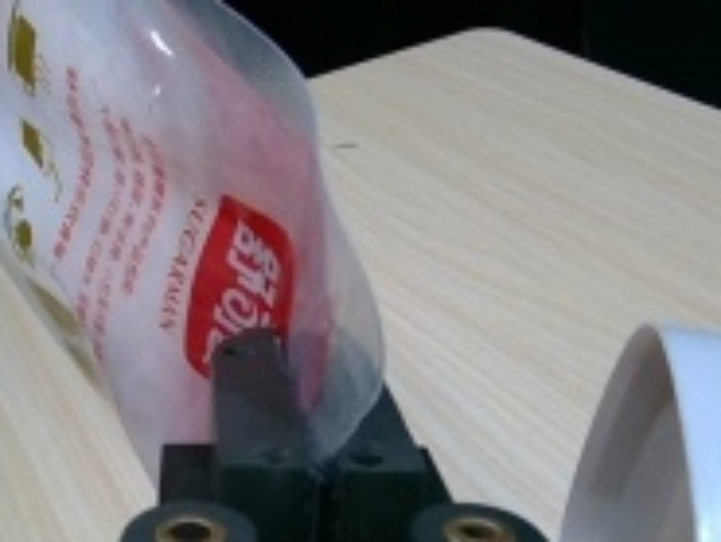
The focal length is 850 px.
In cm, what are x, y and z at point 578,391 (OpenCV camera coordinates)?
(9.3, 5.3, 38.6)

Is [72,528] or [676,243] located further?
[676,243]

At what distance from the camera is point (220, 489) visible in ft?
0.264

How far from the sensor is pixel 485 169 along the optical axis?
54.7 centimetres

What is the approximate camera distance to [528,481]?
344mm

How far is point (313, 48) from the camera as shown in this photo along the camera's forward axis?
154.4 centimetres

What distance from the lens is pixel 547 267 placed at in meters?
0.462

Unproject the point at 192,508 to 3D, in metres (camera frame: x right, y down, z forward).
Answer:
(-0.015, 0.021, 0.073)

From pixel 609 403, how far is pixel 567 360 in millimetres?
238

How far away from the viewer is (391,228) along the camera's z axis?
494 millimetres

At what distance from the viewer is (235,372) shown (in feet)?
0.341

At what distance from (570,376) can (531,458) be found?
5.5 centimetres

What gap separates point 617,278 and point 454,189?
0.382 ft

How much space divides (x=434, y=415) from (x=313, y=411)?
0.286 m

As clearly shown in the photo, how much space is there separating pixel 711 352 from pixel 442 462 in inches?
8.91

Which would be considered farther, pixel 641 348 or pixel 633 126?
pixel 633 126

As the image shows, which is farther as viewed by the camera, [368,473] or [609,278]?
[609,278]

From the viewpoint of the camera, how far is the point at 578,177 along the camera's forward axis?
0.536m

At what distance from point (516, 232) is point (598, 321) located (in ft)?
0.272

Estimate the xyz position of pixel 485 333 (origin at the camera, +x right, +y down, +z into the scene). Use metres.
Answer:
(0.057, 0.030, 0.418)

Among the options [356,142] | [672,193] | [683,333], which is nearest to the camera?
[683,333]

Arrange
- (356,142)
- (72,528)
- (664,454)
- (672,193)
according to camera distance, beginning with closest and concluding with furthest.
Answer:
(664,454), (72,528), (672,193), (356,142)

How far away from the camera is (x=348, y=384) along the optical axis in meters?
0.095
